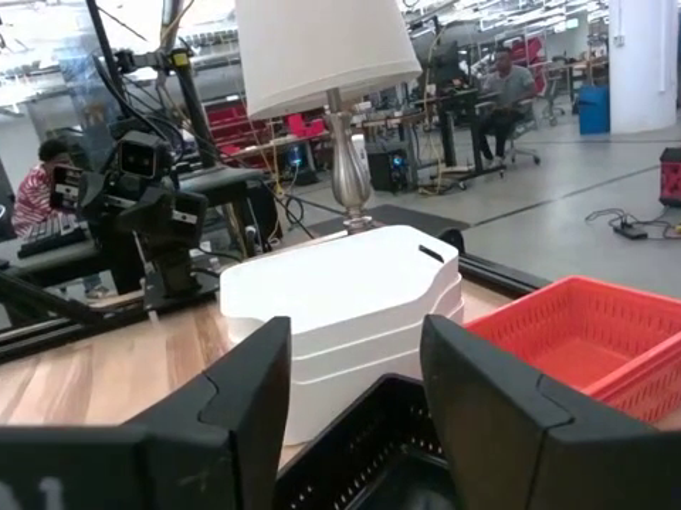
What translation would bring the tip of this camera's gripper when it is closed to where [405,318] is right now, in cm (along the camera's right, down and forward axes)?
(4.9, 3.2, 26.9)

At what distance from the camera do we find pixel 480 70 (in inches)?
171.63

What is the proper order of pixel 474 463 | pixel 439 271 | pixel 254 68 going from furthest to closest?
pixel 254 68 > pixel 439 271 > pixel 474 463

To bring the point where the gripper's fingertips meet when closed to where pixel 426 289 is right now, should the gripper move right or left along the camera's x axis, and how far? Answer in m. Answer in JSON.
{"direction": "right", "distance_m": 0.066}

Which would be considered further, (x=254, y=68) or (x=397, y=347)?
(x=254, y=68)

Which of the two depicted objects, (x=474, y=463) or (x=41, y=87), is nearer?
(x=474, y=463)

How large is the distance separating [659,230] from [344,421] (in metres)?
2.88

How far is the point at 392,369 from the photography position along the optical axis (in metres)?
0.39

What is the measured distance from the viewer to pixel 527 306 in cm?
41.6

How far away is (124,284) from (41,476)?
1055 mm

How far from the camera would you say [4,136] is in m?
3.77

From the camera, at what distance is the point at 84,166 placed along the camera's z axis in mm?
542

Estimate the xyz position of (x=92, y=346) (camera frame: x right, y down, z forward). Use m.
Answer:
(-0.380, 0.141, 0.677)

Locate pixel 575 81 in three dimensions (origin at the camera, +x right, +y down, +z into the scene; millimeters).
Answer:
(2387, -1774, 4849)

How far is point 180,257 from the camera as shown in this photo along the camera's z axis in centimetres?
71.5

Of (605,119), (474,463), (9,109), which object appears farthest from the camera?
(605,119)

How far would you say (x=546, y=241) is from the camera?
2.72 meters

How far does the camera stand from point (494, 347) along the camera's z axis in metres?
0.09

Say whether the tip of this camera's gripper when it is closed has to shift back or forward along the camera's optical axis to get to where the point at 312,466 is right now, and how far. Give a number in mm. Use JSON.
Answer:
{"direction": "forward", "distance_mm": 177}

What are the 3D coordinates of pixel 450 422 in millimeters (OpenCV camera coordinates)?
(21, 32, 89)

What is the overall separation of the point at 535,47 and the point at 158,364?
5136mm

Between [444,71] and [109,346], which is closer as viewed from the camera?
[109,346]

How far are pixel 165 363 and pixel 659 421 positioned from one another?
51.6 centimetres

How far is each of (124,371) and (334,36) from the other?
19.66 inches

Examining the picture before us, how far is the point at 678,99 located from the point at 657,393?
505.3 centimetres

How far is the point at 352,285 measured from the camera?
49.7 centimetres

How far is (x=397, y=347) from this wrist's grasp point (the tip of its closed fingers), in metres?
0.29
